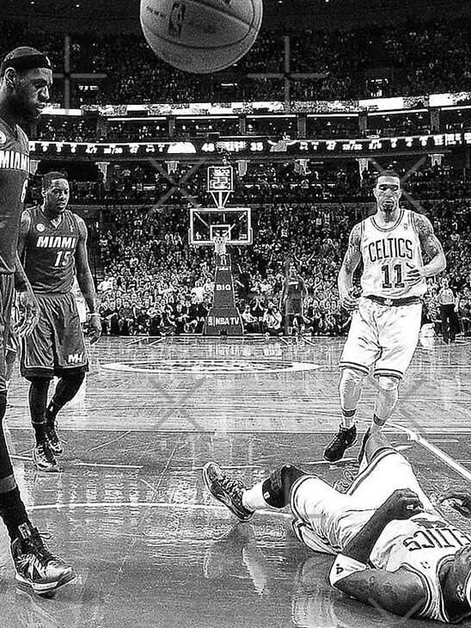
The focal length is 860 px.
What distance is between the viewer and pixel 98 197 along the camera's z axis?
1248 inches

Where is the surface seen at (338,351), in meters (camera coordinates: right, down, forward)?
(1.88, 0.68, 15.82)

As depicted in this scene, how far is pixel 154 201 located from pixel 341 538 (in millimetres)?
28691

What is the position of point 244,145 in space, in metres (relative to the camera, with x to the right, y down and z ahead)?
(0.33, -6.13, 31.50)

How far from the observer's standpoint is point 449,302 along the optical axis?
66.8 ft

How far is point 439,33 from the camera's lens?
105ft

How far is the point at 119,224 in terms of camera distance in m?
31.4

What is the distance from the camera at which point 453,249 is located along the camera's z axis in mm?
26828

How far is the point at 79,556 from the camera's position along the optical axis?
10.5 feet

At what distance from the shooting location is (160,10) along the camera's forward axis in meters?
4.41

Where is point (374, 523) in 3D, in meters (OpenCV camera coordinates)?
(0.43, 0.66, 2.71)

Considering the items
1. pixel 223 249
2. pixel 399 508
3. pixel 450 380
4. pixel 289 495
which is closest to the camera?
pixel 399 508

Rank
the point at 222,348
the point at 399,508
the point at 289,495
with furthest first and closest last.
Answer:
the point at 222,348 → the point at 289,495 → the point at 399,508

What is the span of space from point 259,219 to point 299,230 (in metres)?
1.99

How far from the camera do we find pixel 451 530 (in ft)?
8.96

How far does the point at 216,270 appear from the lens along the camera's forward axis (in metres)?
23.0

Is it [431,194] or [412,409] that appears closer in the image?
[412,409]

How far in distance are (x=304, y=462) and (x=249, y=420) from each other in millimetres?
1628

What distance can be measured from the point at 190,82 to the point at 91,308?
3057 cm

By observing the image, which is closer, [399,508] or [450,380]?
[399,508]

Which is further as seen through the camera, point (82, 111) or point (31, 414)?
point (82, 111)

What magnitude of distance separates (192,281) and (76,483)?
69.5ft

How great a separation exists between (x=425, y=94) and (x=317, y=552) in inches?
1222
